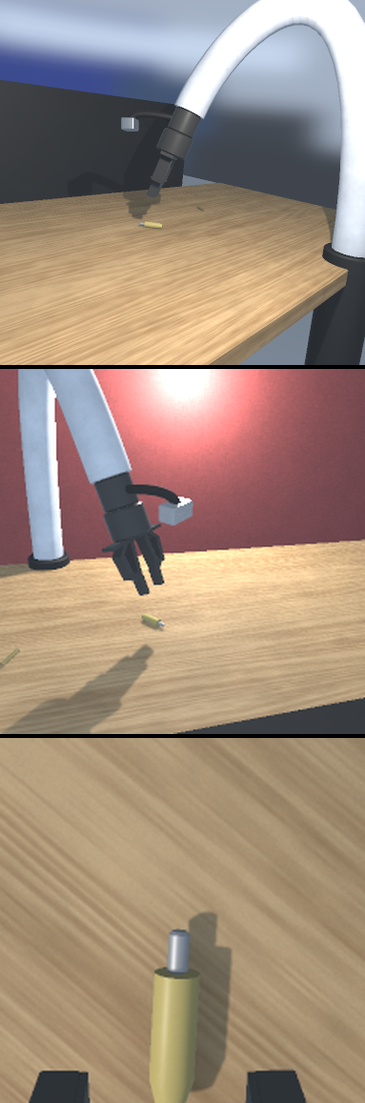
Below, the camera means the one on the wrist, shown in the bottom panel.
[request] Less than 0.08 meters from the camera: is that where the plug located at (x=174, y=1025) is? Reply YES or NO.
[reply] NO
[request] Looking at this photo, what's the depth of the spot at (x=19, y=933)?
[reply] 0.196 meters, roughly.
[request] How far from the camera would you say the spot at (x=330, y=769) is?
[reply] 0.180 meters, roughly.
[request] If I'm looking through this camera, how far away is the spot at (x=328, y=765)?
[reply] Close to 0.180 meters.
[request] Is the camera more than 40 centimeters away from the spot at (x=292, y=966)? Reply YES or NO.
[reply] NO
